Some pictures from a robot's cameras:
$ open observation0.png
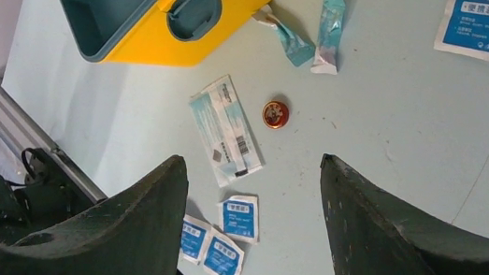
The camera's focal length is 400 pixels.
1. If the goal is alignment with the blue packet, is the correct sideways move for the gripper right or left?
right
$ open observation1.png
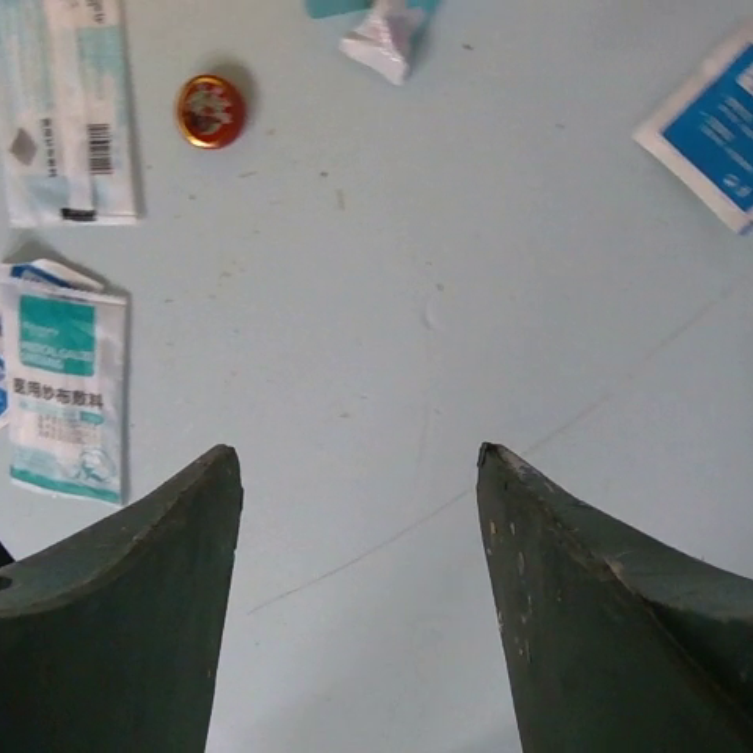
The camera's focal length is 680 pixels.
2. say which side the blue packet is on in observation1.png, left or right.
right
